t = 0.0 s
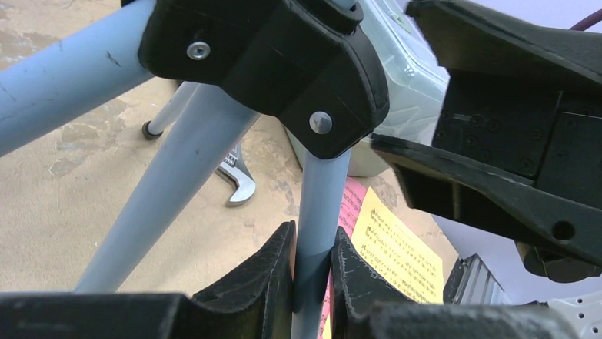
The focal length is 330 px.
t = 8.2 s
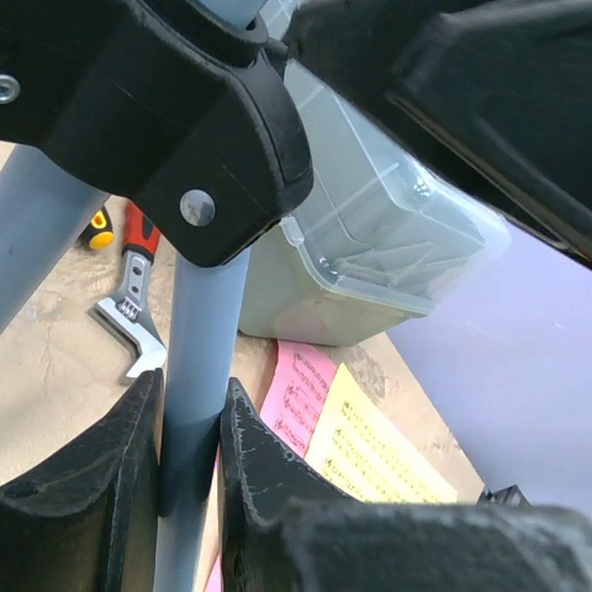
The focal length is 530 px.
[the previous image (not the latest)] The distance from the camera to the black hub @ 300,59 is 2.9 inches.
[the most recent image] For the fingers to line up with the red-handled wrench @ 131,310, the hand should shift 2.4 inches left.
